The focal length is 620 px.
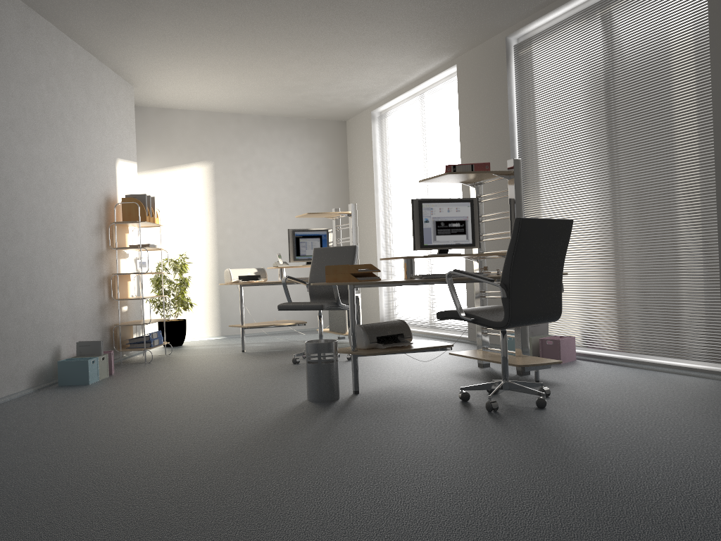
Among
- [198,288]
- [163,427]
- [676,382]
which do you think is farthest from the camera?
[198,288]

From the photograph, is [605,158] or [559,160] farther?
[559,160]

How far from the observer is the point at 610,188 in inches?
192

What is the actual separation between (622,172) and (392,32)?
2.44 m

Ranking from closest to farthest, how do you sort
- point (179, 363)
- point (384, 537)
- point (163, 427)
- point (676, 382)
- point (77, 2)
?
point (384, 537), point (163, 427), point (676, 382), point (77, 2), point (179, 363)

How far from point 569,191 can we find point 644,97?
3.20 feet

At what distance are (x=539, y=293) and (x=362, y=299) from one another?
5.43 m

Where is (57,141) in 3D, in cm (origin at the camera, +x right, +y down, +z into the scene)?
(-256, -109, 527)

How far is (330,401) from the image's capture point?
387 cm

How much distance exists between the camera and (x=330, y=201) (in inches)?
352

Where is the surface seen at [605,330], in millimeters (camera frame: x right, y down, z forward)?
(1949, 474, 4974)

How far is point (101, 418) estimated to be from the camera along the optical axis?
3.66 m

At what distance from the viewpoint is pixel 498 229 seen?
238 inches

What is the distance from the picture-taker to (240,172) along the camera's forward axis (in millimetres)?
8386

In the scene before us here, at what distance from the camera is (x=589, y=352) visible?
202 inches

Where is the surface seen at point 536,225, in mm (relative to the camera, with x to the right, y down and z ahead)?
(939, -243, 3339)

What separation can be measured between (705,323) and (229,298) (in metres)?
5.76

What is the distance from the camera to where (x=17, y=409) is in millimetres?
4042

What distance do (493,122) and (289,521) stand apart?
4.84 meters

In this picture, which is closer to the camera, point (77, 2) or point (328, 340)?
point (328, 340)

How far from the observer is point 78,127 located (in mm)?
5666

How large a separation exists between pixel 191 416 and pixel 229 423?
34 centimetres

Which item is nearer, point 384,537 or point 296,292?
point 384,537
